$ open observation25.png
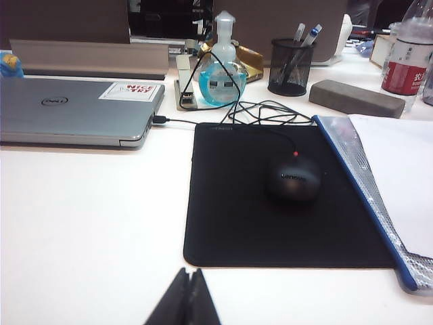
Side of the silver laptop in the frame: left.
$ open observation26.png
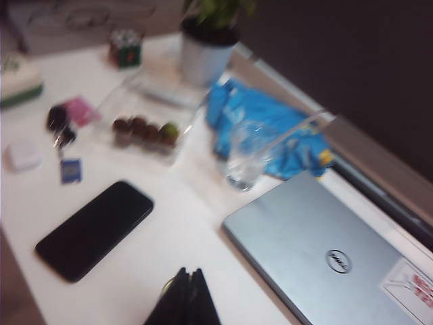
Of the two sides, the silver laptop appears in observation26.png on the right.
